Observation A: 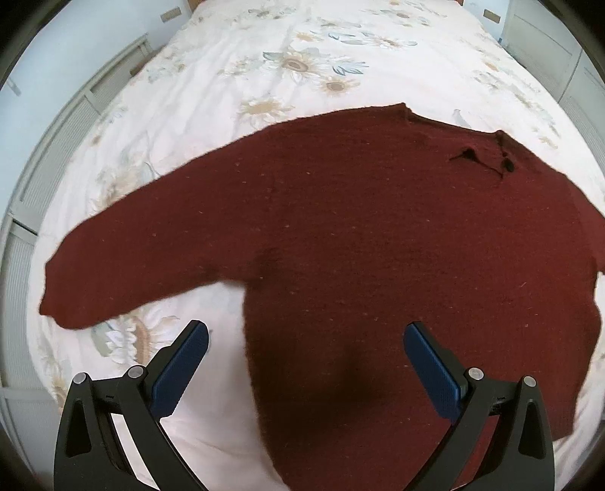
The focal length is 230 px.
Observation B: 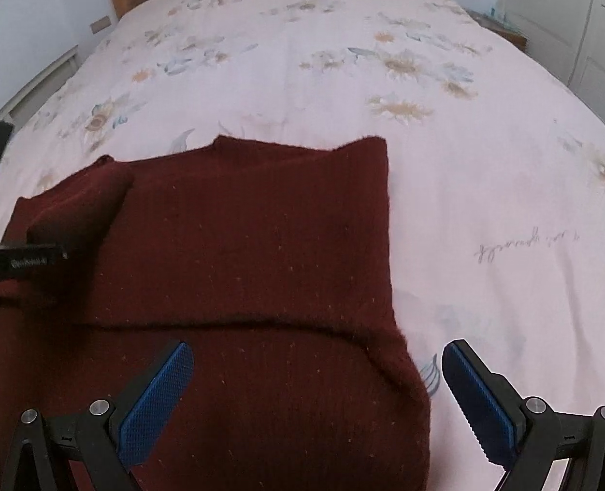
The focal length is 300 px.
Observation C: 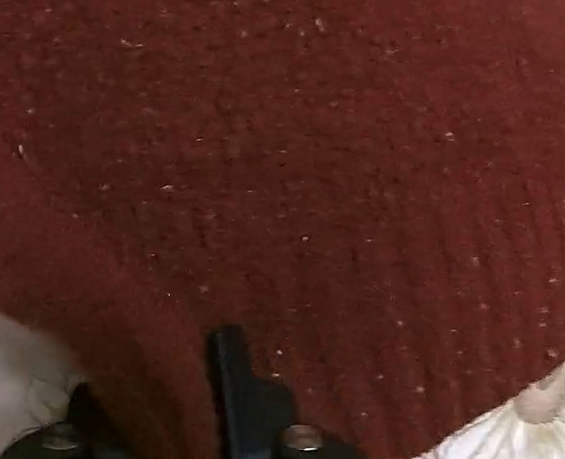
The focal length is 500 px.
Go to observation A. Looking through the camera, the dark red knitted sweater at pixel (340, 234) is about 20cm away.
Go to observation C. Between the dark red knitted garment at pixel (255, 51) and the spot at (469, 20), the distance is 8cm.
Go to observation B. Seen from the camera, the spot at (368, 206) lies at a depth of 23cm.
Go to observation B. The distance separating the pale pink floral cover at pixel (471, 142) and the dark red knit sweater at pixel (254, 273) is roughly 28cm.
